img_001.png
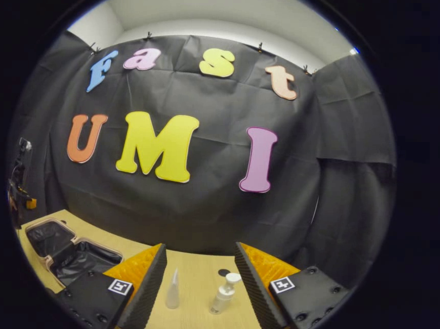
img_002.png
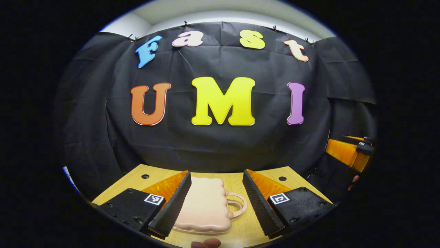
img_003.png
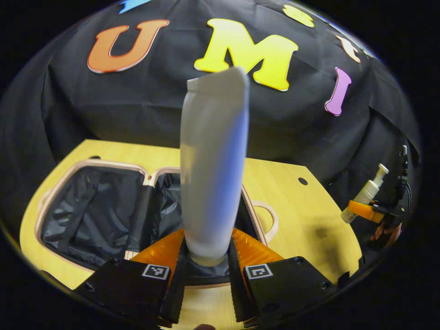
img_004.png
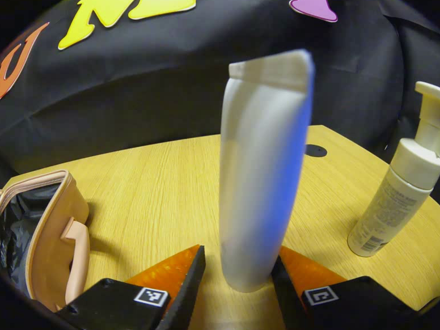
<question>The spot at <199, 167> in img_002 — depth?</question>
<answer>I'd say 55.0 centimeters.</answer>
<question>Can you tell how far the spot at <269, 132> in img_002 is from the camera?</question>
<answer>About 55.0 centimeters from the camera.</answer>
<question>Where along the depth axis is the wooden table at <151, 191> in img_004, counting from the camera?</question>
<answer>23.9 centimeters or so.</answer>
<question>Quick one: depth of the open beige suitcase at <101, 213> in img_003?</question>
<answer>19.0 centimeters or so.</answer>
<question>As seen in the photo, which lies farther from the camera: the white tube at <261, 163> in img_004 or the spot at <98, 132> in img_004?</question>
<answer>The spot at <98, 132> in img_004 is the more distant one.</answer>
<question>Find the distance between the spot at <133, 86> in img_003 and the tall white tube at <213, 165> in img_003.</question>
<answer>approx 47.4 centimeters</answer>
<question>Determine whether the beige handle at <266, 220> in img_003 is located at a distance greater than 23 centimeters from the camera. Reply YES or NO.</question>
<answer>YES</answer>
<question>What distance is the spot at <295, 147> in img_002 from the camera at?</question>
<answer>The spot at <295, 147> in img_002 sits about 58.7 centimeters away.</answer>
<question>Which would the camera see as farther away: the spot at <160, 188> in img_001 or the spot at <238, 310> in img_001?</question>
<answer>The spot at <160, 188> in img_001 is more distant.</answer>
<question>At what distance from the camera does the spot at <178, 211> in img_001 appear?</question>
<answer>68.9 centimeters or so.</answer>
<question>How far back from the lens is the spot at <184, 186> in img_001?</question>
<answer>Close to 70.0 centimeters.</answer>
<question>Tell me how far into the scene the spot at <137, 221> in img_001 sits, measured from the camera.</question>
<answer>It's about 69.1 centimeters away.</answer>
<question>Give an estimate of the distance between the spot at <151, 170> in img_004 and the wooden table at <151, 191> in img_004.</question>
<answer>The distance is about 6.3 centimeters.</answer>
